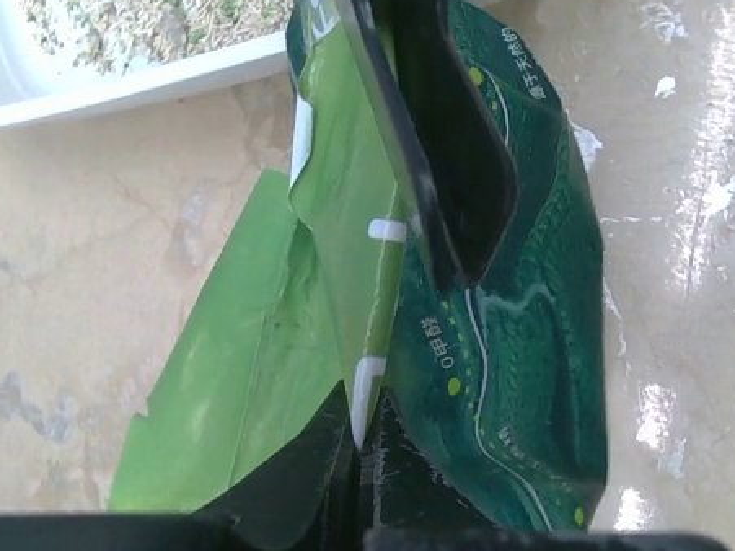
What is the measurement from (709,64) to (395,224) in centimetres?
26.0

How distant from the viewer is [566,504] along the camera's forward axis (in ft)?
0.572

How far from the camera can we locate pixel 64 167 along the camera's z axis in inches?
15.05

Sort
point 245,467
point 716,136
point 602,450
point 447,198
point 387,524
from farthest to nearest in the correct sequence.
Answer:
point 716,136 > point 602,450 > point 245,467 > point 447,198 > point 387,524

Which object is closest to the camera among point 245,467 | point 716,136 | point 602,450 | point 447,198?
point 447,198

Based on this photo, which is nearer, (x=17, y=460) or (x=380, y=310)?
(x=380, y=310)

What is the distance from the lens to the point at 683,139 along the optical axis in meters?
0.297

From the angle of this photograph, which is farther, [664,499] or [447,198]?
[664,499]

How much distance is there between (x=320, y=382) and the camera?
6.15 inches

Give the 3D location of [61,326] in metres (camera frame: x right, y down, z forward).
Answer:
(-0.183, 0.031, 0.387)

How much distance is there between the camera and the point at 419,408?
0.153 m

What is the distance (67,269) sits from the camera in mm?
385

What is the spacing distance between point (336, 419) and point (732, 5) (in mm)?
291

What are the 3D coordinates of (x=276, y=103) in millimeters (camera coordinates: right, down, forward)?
(-49, -92, 348)

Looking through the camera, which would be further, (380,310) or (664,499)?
(664,499)

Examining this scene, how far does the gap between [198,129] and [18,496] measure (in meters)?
0.254

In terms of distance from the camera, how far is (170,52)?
356mm

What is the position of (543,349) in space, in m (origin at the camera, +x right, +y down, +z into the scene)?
(0.054, 0.023, 0.191)

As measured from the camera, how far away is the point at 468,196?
0.099m

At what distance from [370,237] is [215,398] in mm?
81

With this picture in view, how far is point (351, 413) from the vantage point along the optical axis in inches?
4.61

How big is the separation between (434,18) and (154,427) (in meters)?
0.134
